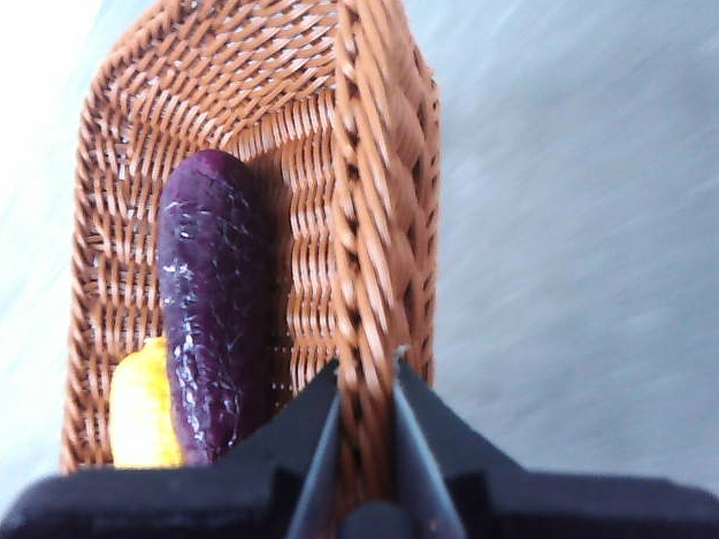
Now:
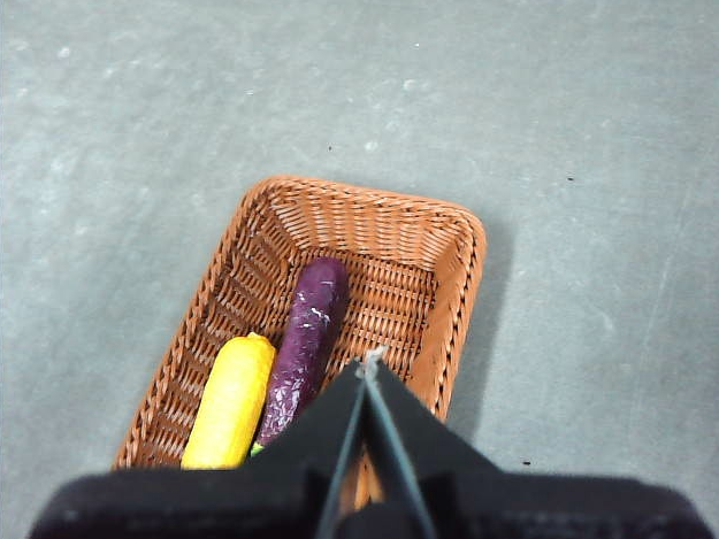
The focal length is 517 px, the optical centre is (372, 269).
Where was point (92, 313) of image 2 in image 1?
hidden
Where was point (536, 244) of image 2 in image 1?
out of view
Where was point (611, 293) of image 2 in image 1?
out of view
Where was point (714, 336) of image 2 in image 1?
out of view
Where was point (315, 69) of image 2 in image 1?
out of view
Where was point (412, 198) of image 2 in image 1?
out of view
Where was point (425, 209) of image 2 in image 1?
out of view
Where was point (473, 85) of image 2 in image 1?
out of view
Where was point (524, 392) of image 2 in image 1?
out of view
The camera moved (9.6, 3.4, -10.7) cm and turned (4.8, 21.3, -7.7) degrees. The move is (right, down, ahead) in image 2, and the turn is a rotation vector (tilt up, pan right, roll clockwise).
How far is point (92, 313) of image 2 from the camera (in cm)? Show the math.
In image 1: hidden, so can't triangulate
Depth ≈ 44.9 cm
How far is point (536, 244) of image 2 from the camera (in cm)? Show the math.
In image 1: out of view, so can't triangulate
Depth ≈ 43.2 cm
